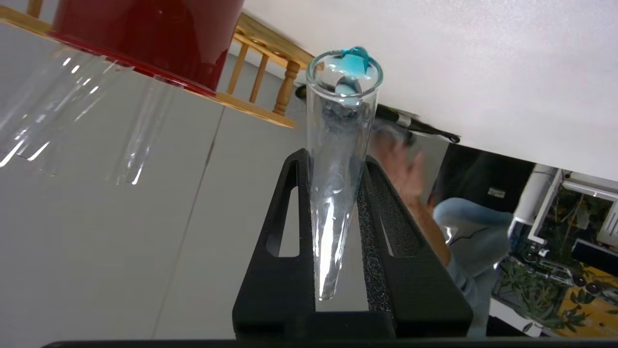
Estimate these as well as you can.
**How far is the spot at pixel 542,146 from me, looking through this camera? I need it in centimeters.**
40.2cm

**What is the range offset of the spot at pixel 210,222 behind the spot at pixel 587,163? I need it in centimeters.**
19.5cm

**Tell me the distance from the viewpoint to the spot at pixel 131,144. I need it in centimeters.**
47.6cm

**I need the actual distance from the spot at pixel 176,251 to the spot at pixel 131,144, not the on-screen one. I need it in centimeters.**
21.7cm

**Distance from camera: which is greater, the spot at pixel 62,321 or the spot at pixel 16,78?**
the spot at pixel 62,321

**Kindly provide the distance between the spot at pixel 587,163 and the spot at pixel 62,321. I need it in centimeters.**
80.1cm

**Is the spot at pixel 176,251 at less than 39cm from the camera?**
no

